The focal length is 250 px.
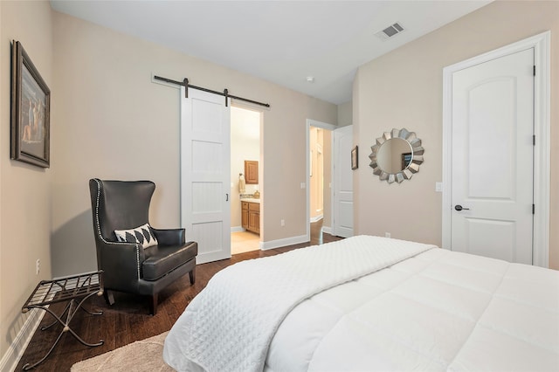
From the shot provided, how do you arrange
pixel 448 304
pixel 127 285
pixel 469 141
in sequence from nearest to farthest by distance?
pixel 448 304 < pixel 127 285 < pixel 469 141

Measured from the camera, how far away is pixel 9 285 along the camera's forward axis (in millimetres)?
1470

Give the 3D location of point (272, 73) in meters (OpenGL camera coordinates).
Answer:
(-0.12, 1.77, -3.89)

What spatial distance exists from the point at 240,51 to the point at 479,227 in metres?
3.44

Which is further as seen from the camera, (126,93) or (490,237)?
(126,93)

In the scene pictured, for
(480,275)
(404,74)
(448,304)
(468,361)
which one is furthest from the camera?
(404,74)

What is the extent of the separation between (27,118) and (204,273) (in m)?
2.22

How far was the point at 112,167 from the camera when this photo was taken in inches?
110

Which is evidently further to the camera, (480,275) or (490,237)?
(490,237)

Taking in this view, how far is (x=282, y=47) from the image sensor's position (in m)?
3.17

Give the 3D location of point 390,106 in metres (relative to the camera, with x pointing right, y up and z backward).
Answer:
(1.47, 1.05, -3.24)

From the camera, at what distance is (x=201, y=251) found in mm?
3428

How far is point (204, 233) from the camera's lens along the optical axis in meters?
3.46

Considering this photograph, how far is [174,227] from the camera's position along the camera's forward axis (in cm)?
322

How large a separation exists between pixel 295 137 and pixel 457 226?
282cm

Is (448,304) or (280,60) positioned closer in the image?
(448,304)

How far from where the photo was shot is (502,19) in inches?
92.4

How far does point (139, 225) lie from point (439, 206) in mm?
3303

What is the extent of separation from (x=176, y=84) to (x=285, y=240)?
298 centimetres

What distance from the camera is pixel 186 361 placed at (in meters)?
1.23

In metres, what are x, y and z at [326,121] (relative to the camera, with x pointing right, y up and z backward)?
(0.96, 1.31, -5.03)

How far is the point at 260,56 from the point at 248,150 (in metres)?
2.94

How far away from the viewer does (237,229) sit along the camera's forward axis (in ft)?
19.0
